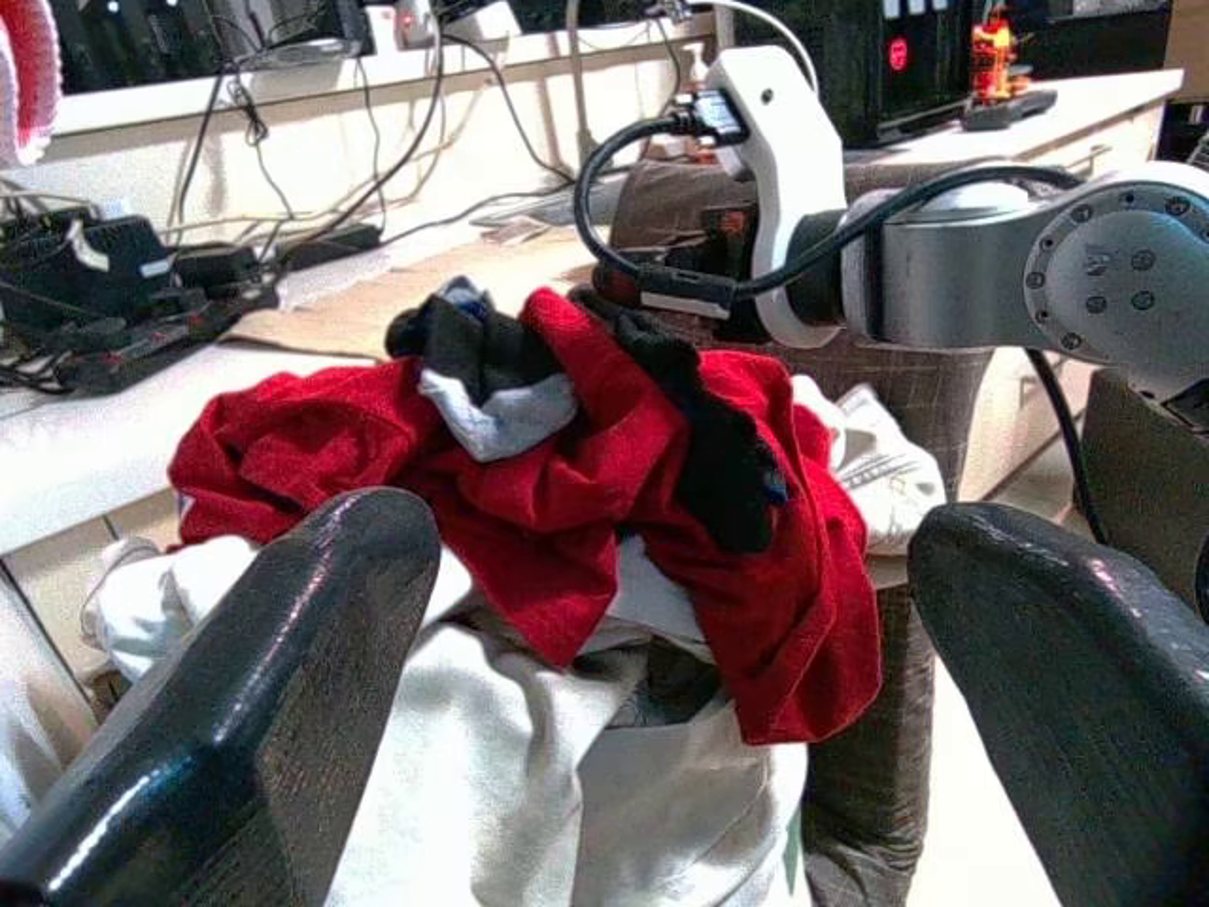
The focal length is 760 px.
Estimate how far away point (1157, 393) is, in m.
0.234
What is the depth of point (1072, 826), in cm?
7.2
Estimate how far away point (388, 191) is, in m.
1.029
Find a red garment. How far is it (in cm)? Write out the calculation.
Pixel: (786, 615)
Edges: (510, 618), (609, 339)
Span in pixels = √((609 − 510)² + (618 − 339)²) = 296 px
Physical span ≈ 13.0 cm
Depth = focal length × physical span / span in pixels = 760 × 13.0 / 296 = 33.4 cm
